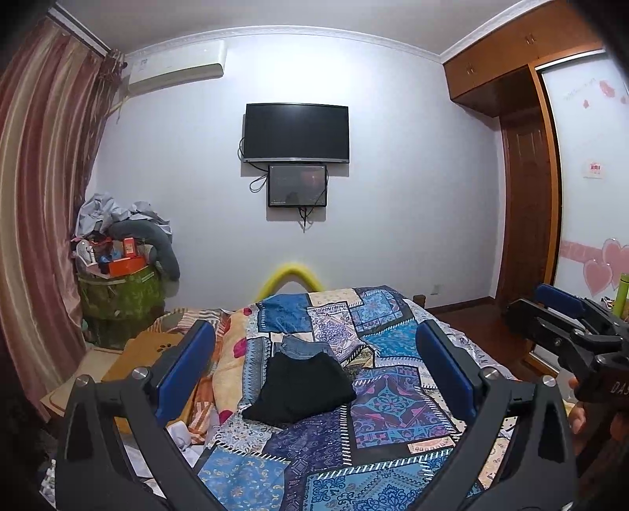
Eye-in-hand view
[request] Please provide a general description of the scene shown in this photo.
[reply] The photo shows a bedroom with a bed covered in a patchwork-patterned spread, on which a dark piece of fabric lies. A screen and an air conditioner are mounted on the pale walls, with a striped curtain on the left and a wooden door on the right. Dark gripper jaws with blue pads extend into the foreground.
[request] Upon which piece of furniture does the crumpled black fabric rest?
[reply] On the bed.
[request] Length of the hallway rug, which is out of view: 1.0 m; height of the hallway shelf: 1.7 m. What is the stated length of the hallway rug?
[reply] The stated length of the hallway rug is 1.0 m.
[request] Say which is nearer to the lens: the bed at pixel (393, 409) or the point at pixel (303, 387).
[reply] The bed.
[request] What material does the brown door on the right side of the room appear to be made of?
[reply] The door appears to be made of wood.
